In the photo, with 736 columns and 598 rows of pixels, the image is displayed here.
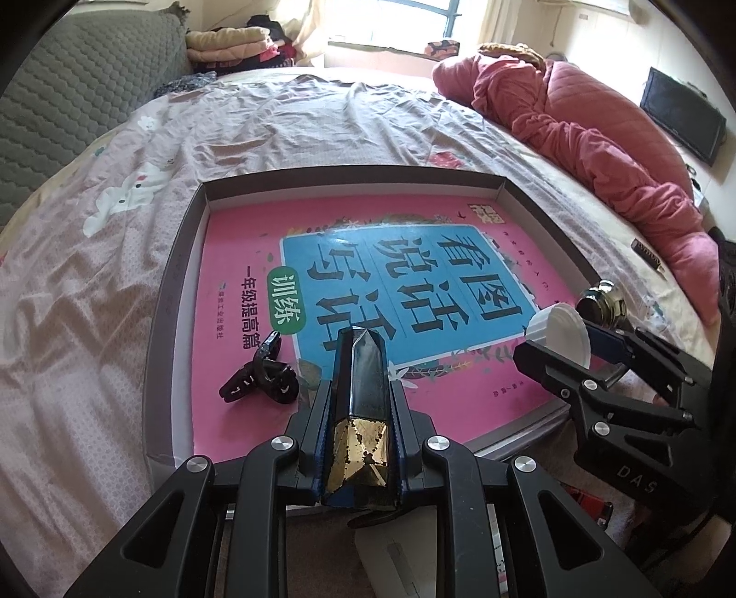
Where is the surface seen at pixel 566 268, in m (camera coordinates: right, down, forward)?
(0.184, -0.043, 0.208)

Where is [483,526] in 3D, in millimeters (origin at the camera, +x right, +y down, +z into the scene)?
(26, 46, 45)

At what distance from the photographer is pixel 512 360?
152mm

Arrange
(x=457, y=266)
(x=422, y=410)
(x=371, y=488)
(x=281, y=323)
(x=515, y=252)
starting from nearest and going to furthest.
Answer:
(x=371, y=488), (x=422, y=410), (x=281, y=323), (x=457, y=266), (x=515, y=252)

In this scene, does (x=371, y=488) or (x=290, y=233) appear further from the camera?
(x=290, y=233)

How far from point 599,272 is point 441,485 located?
0.32 m

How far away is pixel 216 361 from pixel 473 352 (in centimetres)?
14.0

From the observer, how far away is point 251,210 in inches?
8.22

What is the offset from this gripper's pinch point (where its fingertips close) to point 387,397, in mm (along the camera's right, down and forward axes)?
(9, -5, -31)

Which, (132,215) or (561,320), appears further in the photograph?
(132,215)

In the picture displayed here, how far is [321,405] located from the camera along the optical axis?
97 mm

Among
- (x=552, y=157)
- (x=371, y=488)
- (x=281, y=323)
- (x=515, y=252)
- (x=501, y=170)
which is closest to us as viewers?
(x=371, y=488)

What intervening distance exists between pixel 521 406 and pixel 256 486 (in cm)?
13.8

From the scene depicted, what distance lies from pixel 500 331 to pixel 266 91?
72.7 cm

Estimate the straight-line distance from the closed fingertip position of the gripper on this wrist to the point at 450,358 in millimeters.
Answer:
52

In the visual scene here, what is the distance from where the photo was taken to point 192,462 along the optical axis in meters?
0.06

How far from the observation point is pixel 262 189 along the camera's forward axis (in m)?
0.21

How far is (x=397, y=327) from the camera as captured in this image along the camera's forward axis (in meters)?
0.16

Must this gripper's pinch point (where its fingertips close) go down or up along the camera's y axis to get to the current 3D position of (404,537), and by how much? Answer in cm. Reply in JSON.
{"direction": "down", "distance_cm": 5.8}

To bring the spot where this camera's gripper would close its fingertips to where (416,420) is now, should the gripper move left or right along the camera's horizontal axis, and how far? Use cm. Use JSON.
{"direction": "right", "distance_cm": 1.8}

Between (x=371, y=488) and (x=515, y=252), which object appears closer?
(x=371, y=488)

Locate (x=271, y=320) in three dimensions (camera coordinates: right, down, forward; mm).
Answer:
(-51, 3, 151)

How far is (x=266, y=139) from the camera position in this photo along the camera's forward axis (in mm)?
324

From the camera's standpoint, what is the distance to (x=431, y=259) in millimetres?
196

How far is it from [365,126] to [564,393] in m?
0.45

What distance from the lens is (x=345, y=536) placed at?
0.307ft

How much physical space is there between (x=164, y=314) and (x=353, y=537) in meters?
0.14
